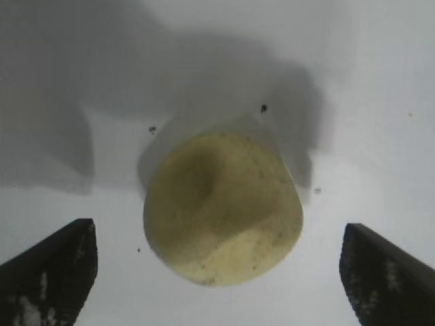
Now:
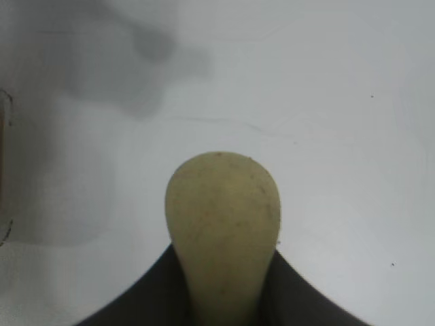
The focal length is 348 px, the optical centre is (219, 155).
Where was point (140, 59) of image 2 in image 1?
out of view
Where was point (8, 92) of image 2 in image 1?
out of view
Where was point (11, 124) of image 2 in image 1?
out of view
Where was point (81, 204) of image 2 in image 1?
out of view
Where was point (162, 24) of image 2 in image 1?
out of view
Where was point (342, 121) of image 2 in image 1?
out of view
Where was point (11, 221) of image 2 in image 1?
out of view
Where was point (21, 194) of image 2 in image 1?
out of view
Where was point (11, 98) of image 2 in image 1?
out of view
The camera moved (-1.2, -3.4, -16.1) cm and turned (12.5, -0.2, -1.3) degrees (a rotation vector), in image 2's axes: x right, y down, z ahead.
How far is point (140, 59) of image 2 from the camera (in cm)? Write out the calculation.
Same point in image 1: out of view, so can't triangulate
Depth by eye ≈ 29.0 cm
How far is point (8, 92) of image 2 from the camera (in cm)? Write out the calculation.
Same point in image 1: out of view, so can't triangulate
Depth by eye ≈ 29.3 cm
